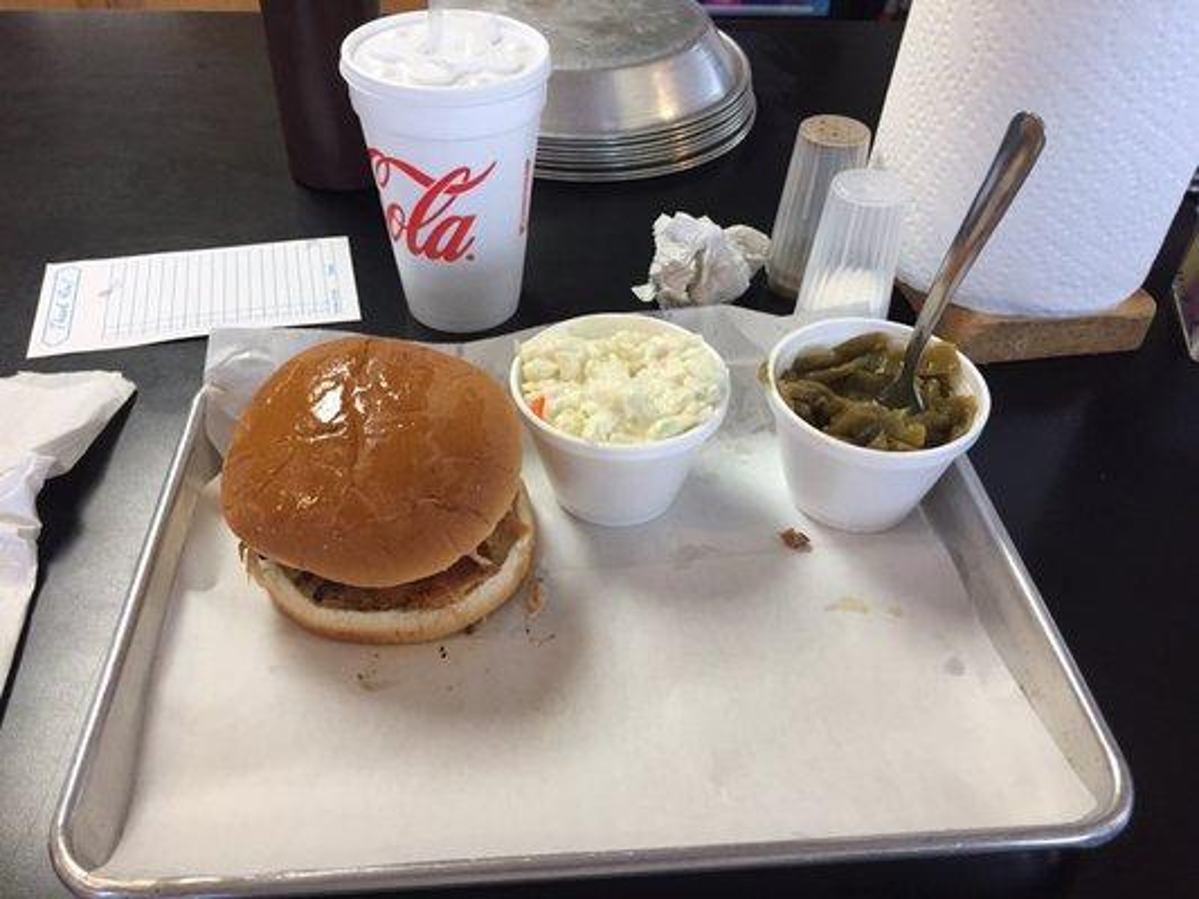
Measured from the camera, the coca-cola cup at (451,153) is 66.2 centimetres away.
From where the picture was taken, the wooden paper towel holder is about 72.2 centimetres away.
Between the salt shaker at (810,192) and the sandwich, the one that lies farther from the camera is the salt shaker.
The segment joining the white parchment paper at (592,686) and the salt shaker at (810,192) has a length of 27.2 centimetres.
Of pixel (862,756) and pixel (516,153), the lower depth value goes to pixel (862,756).
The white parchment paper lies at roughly 59.6 centimetres from the camera.
